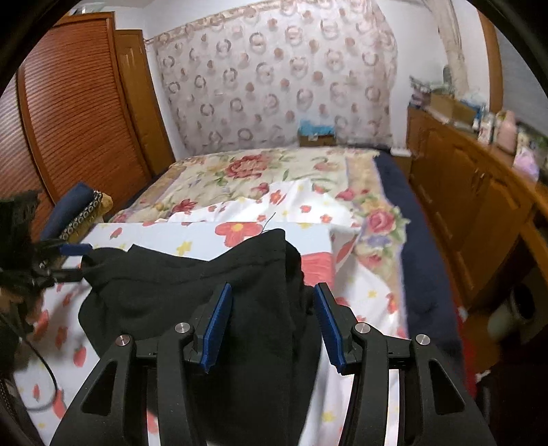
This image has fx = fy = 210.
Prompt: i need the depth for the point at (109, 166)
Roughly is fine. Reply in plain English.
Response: Seen from the camera, the point at (109, 166) lies at a depth of 91 cm.

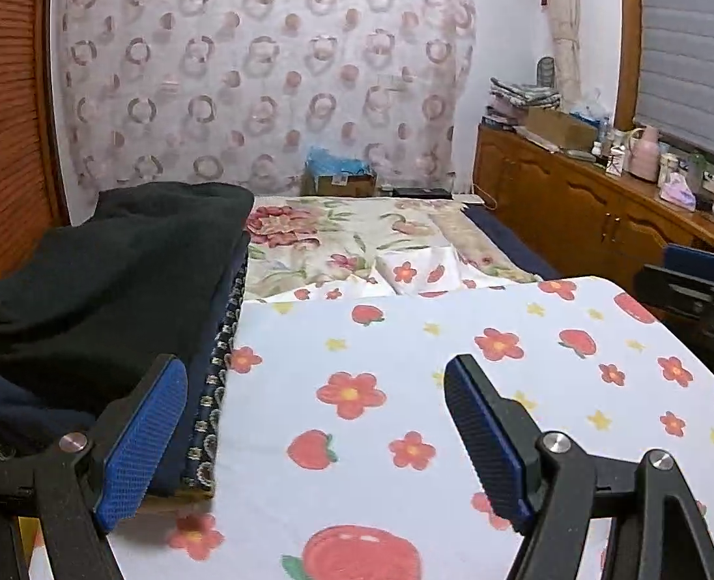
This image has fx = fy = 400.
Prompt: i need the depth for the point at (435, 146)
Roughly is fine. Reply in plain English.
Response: Seen from the camera, the point at (435, 146) lies at a depth of 214 cm.

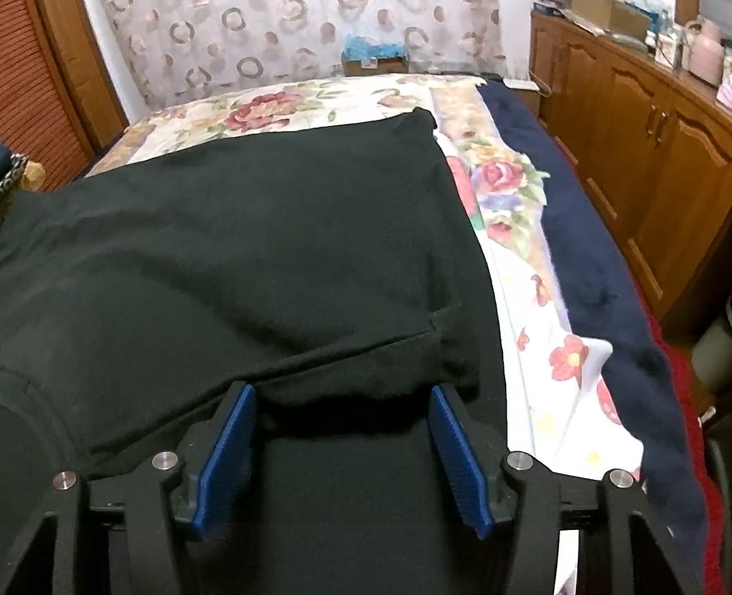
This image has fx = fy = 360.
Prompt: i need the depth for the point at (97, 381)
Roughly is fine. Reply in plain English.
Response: Seen from the camera, the point at (97, 381) lies at a depth of 13 cm.

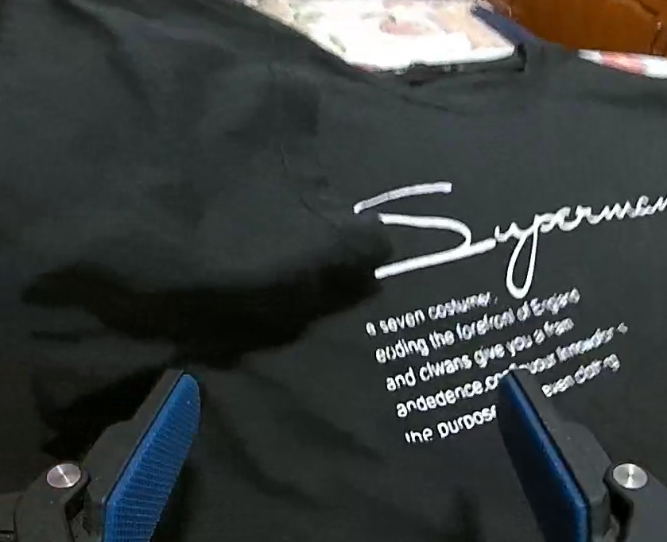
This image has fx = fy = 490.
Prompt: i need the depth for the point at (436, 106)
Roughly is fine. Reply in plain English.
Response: Seen from the camera, the point at (436, 106) lies at a depth of 26 cm.

